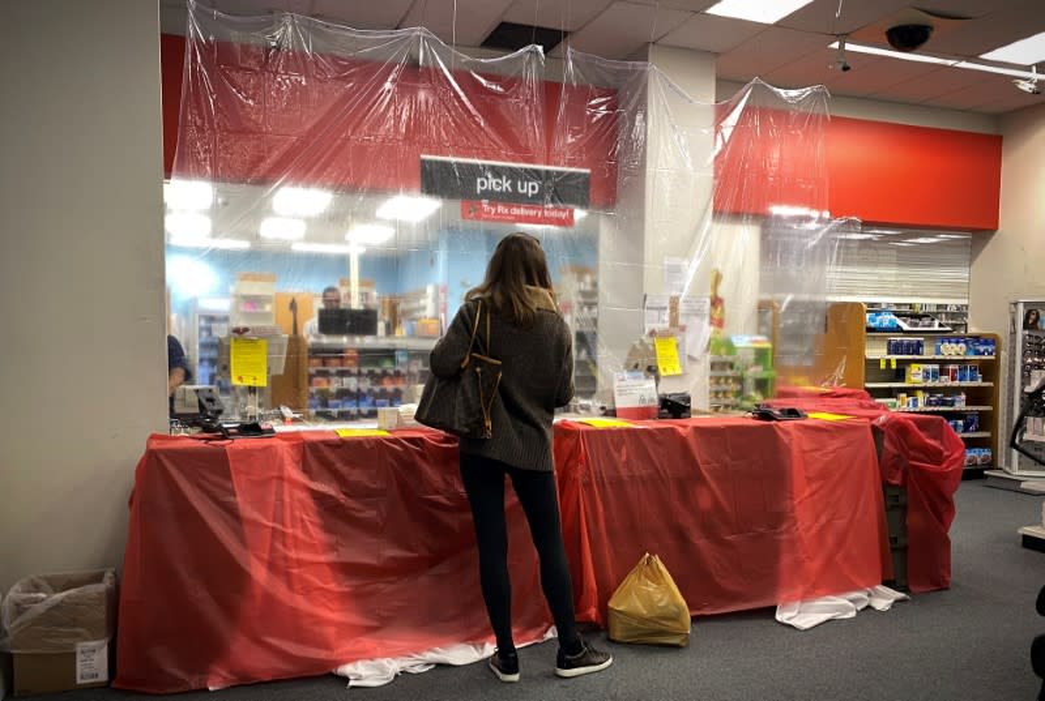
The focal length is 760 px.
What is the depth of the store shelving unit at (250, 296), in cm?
305.7
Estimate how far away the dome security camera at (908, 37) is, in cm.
498.8
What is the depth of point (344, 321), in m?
3.305
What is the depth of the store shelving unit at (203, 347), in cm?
301.4
